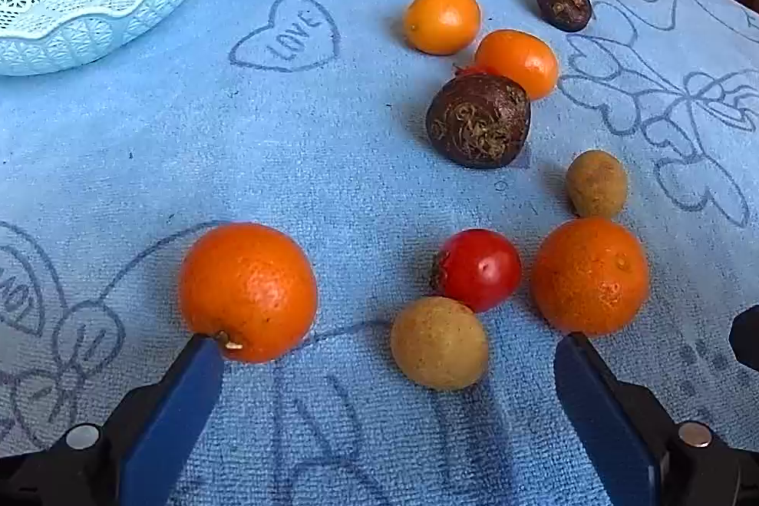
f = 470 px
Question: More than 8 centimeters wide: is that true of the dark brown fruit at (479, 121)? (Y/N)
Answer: N.

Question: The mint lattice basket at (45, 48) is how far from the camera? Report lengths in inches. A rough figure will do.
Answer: Maybe 6 inches.

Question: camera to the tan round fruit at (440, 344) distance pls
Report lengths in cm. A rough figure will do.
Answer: Roughly 12 centimeters.

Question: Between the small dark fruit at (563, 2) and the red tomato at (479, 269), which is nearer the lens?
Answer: Looks like the red tomato.

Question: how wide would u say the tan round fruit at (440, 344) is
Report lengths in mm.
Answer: Close to 27 millimeters.

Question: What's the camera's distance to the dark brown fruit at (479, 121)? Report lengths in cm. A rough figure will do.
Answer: The camera is 17 centimeters from the dark brown fruit at (479, 121).

